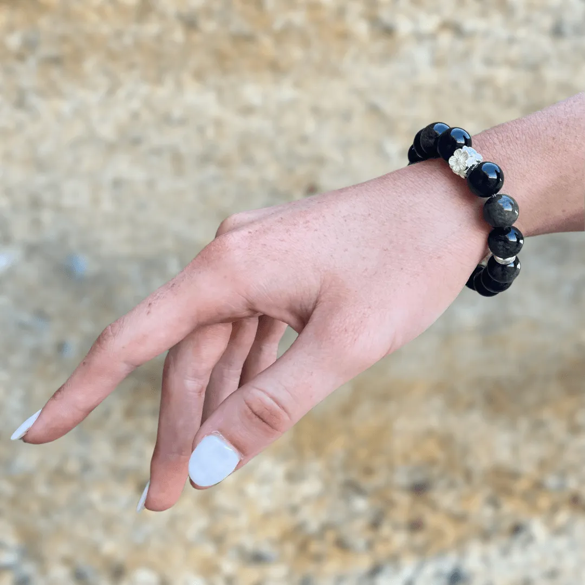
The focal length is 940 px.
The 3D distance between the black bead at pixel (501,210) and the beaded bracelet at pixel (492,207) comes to 3 mm.
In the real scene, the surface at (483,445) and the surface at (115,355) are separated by 186 mm, point to point.
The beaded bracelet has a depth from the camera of 321 mm.
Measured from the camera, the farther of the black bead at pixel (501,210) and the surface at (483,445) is the surface at (483,445).
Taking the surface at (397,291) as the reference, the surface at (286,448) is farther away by 114 mm.
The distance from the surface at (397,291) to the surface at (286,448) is 139 mm.
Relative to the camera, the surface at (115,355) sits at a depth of 325 mm.
